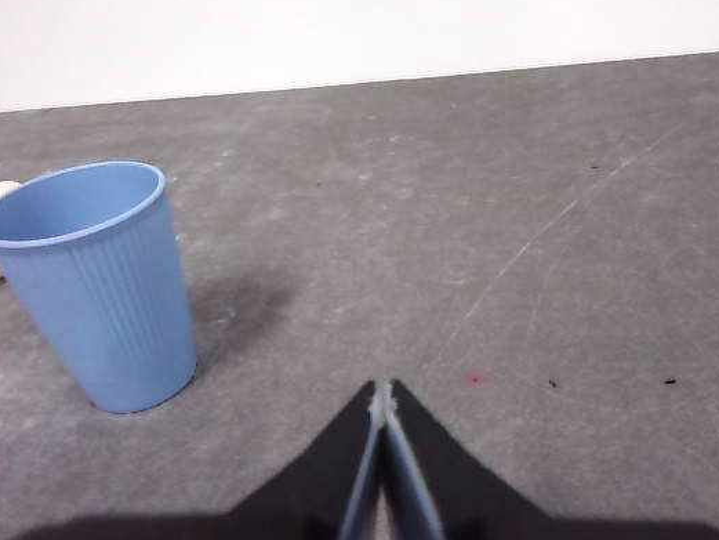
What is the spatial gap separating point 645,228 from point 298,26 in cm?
48.3

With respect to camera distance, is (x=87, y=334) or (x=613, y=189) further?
(x=613, y=189)

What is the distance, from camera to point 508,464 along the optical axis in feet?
0.84

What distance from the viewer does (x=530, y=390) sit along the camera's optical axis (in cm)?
28.8

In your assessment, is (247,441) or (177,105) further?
(177,105)

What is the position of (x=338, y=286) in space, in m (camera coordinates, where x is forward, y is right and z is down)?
(0.387, -0.013, 0.010)

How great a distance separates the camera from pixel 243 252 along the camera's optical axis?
441 mm

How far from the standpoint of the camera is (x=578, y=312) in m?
0.33

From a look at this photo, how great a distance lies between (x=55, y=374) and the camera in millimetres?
351

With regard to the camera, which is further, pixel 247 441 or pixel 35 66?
pixel 35 66

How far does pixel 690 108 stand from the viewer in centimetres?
53.9

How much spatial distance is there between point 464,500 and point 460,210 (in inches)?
14.78

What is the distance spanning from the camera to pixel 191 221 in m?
0.49

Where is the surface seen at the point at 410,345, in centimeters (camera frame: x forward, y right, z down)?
(32.9, 2.7, 4.0)

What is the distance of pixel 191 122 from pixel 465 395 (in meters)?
0.53

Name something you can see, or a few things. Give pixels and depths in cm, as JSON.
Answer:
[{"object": "cup", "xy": [98, 282], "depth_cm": 25.7}]

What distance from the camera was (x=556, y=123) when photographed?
55.5 cm

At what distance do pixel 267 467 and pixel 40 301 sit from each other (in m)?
0.12
